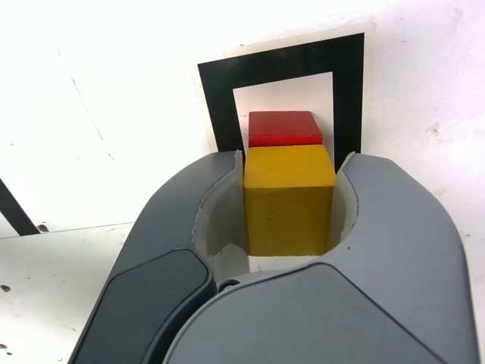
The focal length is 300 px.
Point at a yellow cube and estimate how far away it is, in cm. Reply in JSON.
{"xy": [304, 205], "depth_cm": 11.6}
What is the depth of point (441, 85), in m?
0.18
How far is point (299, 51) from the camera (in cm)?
17.2
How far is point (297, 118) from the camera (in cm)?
17.8
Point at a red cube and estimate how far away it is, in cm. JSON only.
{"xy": [271, 128], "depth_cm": 16.3}
